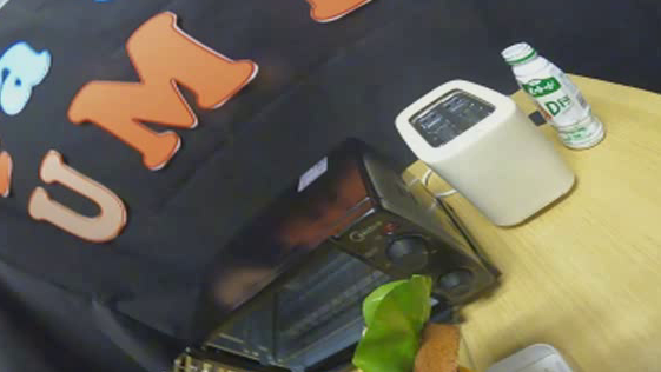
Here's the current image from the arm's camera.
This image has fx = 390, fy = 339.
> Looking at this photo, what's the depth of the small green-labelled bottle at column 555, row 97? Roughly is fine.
Estimated at 15 in.
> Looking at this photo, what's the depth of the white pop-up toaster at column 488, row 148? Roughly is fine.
Estimated at 14 in.
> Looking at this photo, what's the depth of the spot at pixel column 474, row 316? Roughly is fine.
Estimated at 14 in.
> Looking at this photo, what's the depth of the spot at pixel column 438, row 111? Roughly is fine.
Estimated at 18 in.
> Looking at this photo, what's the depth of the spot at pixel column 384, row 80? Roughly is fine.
Estimated at 28 in.
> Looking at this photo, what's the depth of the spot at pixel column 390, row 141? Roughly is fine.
Estimated at 31 in.
